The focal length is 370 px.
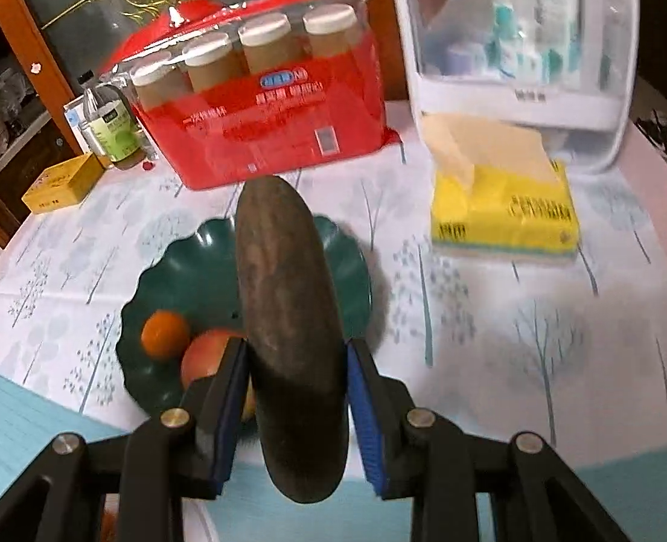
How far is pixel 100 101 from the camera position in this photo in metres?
0.496

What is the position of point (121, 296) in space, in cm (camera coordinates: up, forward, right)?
(-3.2, 38.2, -24.8)

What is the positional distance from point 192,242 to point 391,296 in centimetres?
22.1

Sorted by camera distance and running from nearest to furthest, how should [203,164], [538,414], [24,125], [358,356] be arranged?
1. [358,356]
2. [538,414]
3. [203,164]
4. [24,125]

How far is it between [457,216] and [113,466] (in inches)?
11.46

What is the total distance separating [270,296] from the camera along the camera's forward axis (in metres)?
0.112

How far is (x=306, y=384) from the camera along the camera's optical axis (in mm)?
106

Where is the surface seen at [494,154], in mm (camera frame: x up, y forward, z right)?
(99, 292, 144)

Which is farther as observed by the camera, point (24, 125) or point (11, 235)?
point (24, 125)

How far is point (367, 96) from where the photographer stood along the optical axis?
0.384 m

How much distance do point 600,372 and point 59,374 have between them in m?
0.533

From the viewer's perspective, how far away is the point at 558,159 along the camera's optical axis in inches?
14.31

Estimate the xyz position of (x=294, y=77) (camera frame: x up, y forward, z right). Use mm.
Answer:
(201, 345, -37)

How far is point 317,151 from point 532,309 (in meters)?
0.302

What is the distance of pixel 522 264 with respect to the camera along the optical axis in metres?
0.307

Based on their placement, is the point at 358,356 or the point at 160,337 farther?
the point at 160,337

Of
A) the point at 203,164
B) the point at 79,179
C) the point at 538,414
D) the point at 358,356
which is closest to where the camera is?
the point at 358,356

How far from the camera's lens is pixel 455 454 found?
0.069m

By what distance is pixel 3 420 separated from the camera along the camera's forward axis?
0.290 metres

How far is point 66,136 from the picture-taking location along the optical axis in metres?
0.674

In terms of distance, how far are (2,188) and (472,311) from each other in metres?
1.624

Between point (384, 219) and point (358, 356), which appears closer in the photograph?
point (358, 356)

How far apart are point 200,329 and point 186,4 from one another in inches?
13.74
